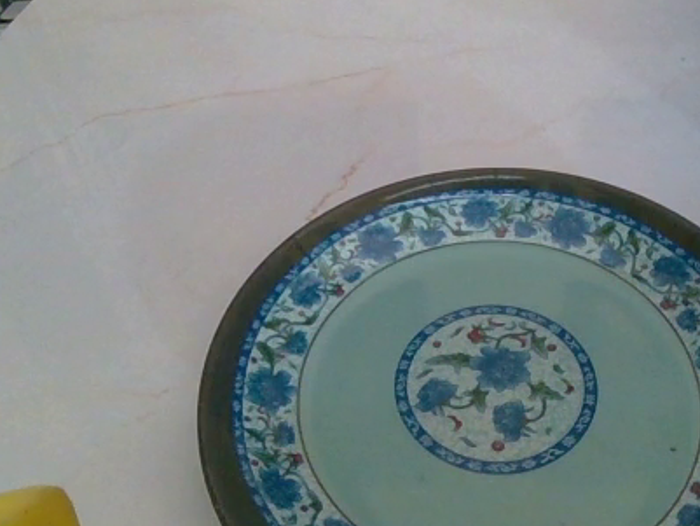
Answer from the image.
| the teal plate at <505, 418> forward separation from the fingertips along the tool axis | 2.9 in. |
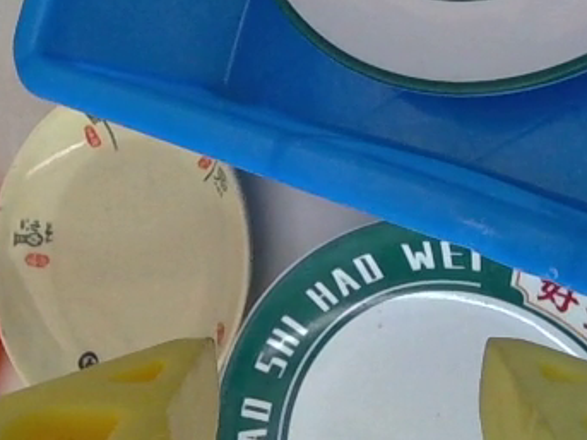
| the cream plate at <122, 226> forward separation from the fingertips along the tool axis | 7.3 in. |
